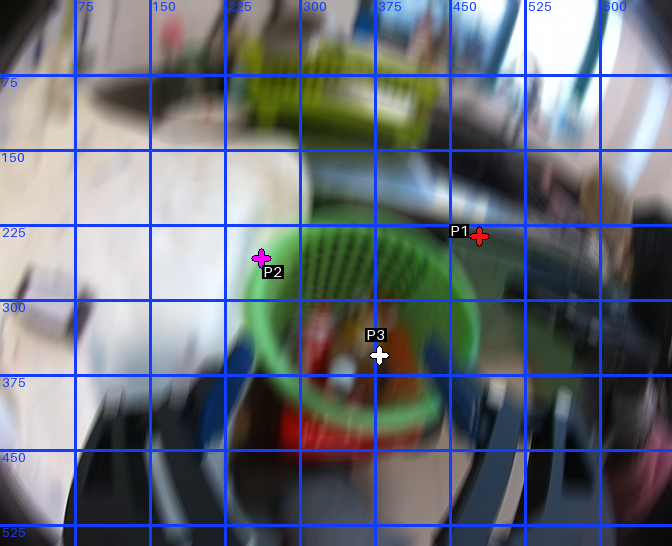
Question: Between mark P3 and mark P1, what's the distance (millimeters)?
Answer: 297 millimetres

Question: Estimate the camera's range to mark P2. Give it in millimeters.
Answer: 270 millimetres

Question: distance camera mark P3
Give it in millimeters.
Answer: 326 millimetres

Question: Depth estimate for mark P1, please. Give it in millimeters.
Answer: 436 millimetres

